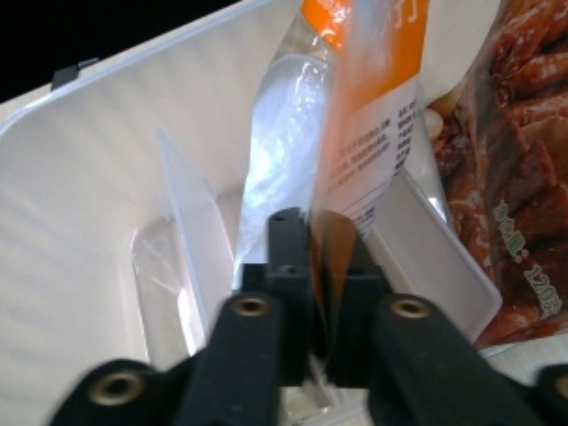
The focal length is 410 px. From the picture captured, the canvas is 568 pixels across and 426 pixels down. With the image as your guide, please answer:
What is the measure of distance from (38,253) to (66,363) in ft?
0.15

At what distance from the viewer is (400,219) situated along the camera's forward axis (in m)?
0.20

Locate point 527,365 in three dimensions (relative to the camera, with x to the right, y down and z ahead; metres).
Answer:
(0.096, 0.060, 0.164)

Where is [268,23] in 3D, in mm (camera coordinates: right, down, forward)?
(-7, -79, 169)

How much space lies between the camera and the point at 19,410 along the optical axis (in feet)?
0.39

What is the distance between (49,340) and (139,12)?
0.74 m

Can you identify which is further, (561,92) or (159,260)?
(159,260)

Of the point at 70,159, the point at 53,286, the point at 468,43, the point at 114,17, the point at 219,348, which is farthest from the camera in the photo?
the point at 114,17

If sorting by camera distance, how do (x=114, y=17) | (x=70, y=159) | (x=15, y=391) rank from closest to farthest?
(x=15, y=391)
(x=70, y=159)
(x=114, y=17)

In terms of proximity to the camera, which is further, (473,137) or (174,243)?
(174,243)

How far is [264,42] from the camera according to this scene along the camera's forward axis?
0.17 metres

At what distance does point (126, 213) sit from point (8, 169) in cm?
6.9

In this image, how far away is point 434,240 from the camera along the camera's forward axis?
0.644 ft

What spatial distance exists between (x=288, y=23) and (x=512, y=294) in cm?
13.5

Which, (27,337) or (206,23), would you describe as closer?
(27,337)

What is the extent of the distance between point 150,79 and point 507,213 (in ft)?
0.49

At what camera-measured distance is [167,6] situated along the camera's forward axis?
2.406ft

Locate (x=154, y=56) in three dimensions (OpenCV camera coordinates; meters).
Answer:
(-0.053, -0.064, 0.163)

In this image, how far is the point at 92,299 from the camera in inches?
7.21

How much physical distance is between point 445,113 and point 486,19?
0.05 metres

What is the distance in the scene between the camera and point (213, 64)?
174 mm

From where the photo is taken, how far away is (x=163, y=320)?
0.20 metres

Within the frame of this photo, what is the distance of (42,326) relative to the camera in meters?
0.14
